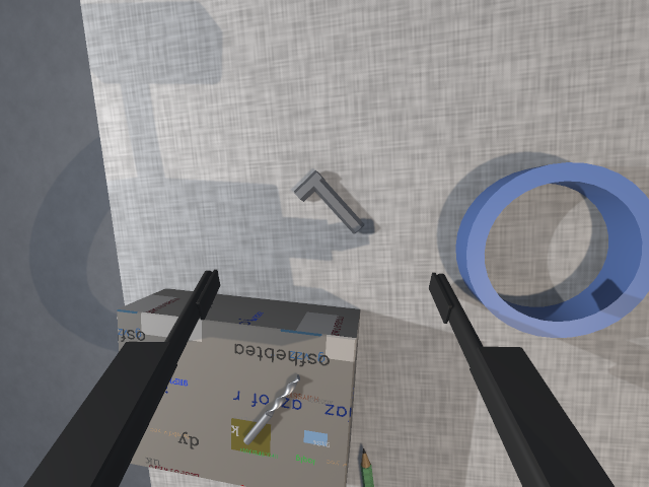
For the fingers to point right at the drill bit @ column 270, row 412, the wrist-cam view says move down.
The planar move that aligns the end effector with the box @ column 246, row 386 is 4.5 cm left and 7.6 cm down.
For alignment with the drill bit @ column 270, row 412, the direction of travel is left.
